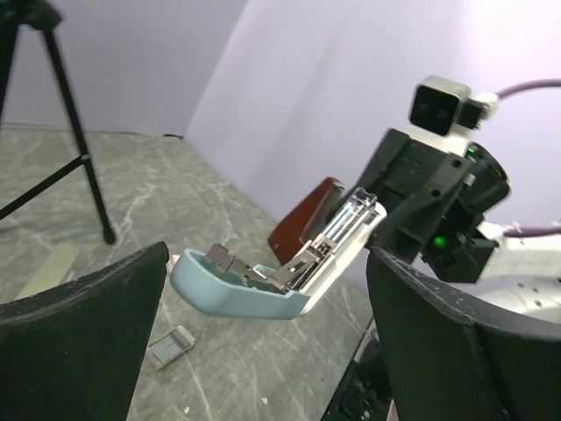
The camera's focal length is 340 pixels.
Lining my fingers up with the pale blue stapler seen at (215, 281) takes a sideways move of 2cm left.
